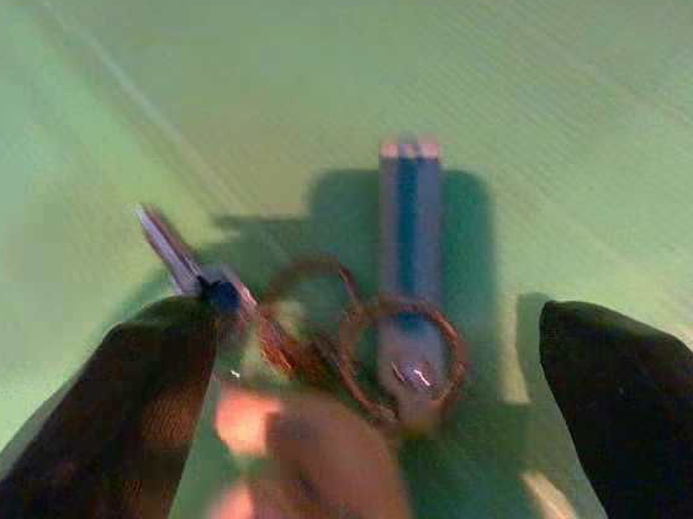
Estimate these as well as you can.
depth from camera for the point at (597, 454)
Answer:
About 80 millimetres
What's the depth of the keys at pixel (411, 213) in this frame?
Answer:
About 124 millimetres
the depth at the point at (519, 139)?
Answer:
About 142 millimetres
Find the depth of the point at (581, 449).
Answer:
About 85 millimetres
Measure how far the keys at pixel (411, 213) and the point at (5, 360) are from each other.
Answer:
About 121 millimetres
